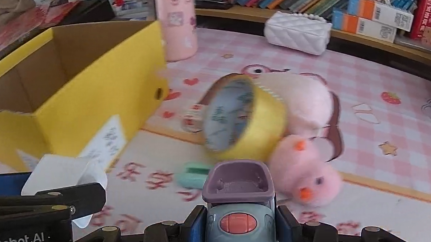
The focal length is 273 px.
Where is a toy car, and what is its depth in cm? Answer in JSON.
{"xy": [240, 226], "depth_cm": 11.3}
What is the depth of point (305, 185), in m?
0.232
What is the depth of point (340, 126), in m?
0.343
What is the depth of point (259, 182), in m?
0.134
